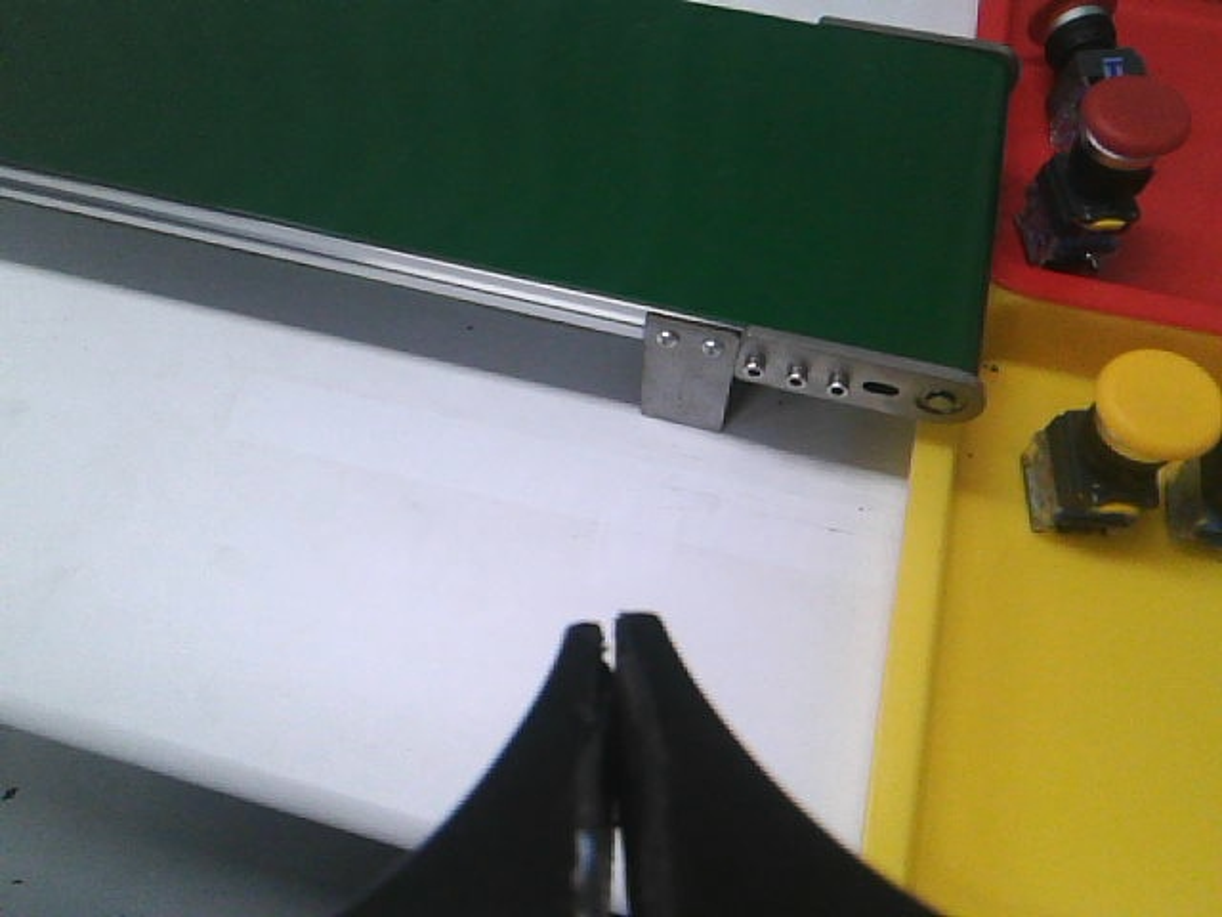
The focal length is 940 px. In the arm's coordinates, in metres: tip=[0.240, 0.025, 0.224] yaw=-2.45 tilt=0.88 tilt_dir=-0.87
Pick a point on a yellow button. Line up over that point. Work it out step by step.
Yellow button: at (1156, 400)
Where the gripper would land: (638, 868)
Gap right in the picture ~ 0.161 m
Gap up in the picture ~ 0.120 m
Picture right, in the arm's axes = (cos(yaw), sin(yaw)) = (cos(-2.45), sin(-2.45)) = (-0.770, -0.638)
Picture up, in the arm's axes = (-sin(yaw), cos(yaw)) = (0.638, -0.770)
Move = gap right * picture right + gap up * picture up = 0.161 * (-0.770, -0.638) + 0.120 * (0.638, -0.770) = (-0.047, -0.195) m
Target = tip + move = (0.240, 0.025) + (-0.047, -0.195) = (0.193, -0.170) m
Distance to move = sqrt((-0.047)**2 + (-0.195)**2) = 0.201 m
Already lined up (within 0.02 m)? 0.201 >= 0.02, so no
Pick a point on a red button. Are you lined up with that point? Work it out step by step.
Red button: at (1135, 115)
Where the gripper would land: (638, 868)
Gap right in the picture ~ 0.188 m
Gap up in the picture ~ 0.238 m
Picture right, in the arm's axes = (cos(yaw), sin(yaw)) = (cos(-2.45), sin(-2.45)) = (-0.770, -0.638)
Picture up, in the arm's axes = (-sin(yaw), cos(yaw)) = (0.638, -0.770)
Move = gap right * picture right + gap up * picture up = 0.188 * (-0.770, -0.638) + 0.238 * (0.638, -0.770) = (0.007, -0.303) m
Target = tip + move = (0.240, 0.025) + (0.007, -0.303) = (0.247, -0.278) m
Distance to move = sqrt(0.007**2 + (-0.303)**2) = 0.303 m
Lined up (within 0.02 m)? 0.303 >= 0.02, so no
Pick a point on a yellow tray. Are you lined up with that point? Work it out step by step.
Yellow tray: at (1051, 744)
Where the gripper would land: (638, 868)
Gap right in the picture ~ 0.138 m
Gap up in the picture ~ 0.035 m
Picture right, in the arm's axes = (cos(yaw), sin(yaw)) = (cos(-2.45), sin(-2.45)) = (-0.770, -0.638)
Picture up, in the arm's axes = (-sin(yaw), cos(yaw)) = (0.638, -0.770)
Move = gap right * picture right + gap up * picture up = 0.138 * (-0.770, -0.638) + 0.035 * (0.638, -0.770) = (-0.084, -0.115) m
Target = tip + move = (0.240, 0.025) + (-0.084, -0.115) = (0.156, -0.090) m
Distance to move = sqrt((-0.084)**2 + (-0.115)**2) = 0.142 m
Lined up (within 0.02 m)? 0.142 >= 0.02, so no
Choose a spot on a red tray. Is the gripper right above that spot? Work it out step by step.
Red tray: at (1165, 272)
Where the gripper would land: (638, 868)
Gap right in the picture ~ 0.232 m
Gap up in the picture ~ 0.226 m
Picture right, in the arm's axes = (cos(yaw), sin(yaw)) = (cos(-2.45), sin(-2.45)) = (-0.770, -0.638)
Picture up, in the arm's axes = (-sin(yaw), cos(yaw)) = (0.638, -0.770)
Move = gap right * picture right + gap up * picture up = 0.232 * (-0.770, -0.638) + 0.226 * (0.638, -0.770) = (-0.034, -0.322) m
Target = tip + move = (0.240, 0.025) + (-0.034, -0.322) = (0.206, -0.297) m
Distance to move = sqrt((-0.034)**2 + (-0.322)**2) = 0.324 m
Lined up (within 0.02 m)? 0.324 >= 0.02, so no
